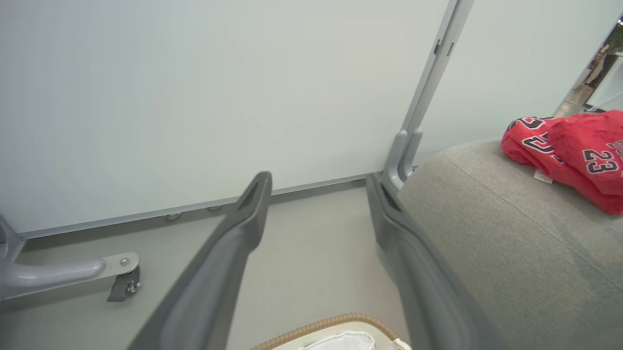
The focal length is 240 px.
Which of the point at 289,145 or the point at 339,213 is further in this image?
the point at 339,213

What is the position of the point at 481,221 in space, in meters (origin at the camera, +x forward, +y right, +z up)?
(0.371, 0.271, -0.089)

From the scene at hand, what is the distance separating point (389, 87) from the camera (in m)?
0.62

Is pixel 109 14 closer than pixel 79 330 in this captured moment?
Yes

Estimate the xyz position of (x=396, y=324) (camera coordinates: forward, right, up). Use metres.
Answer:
(0.493, 0.179, -0.338)

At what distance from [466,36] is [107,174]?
3.033 feet

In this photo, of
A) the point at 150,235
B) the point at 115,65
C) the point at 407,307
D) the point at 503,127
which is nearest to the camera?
the point at 407,307

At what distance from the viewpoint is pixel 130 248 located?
21.28 inches

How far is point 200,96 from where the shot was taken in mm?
442

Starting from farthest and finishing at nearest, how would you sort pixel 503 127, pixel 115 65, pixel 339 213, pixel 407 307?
pixel 503 127 → pixel 339 213 → pixel 115 65 → pixel 407 307

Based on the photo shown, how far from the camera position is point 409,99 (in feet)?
2.25

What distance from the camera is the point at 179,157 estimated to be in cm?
49.4

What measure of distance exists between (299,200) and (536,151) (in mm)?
574

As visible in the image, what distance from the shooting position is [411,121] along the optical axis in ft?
2.45

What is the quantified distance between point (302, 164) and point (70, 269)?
51.5cm

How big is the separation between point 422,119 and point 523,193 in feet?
1.45

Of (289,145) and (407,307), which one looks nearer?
(407,307)

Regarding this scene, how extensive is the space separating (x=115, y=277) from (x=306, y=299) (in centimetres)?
41.3

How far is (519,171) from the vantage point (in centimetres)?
39.3

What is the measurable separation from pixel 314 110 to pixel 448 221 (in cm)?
36.7

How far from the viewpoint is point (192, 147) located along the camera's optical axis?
0.49 metres

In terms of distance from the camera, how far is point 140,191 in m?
0.50

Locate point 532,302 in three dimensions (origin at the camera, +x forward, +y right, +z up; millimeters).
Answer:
(306, 303, -188)
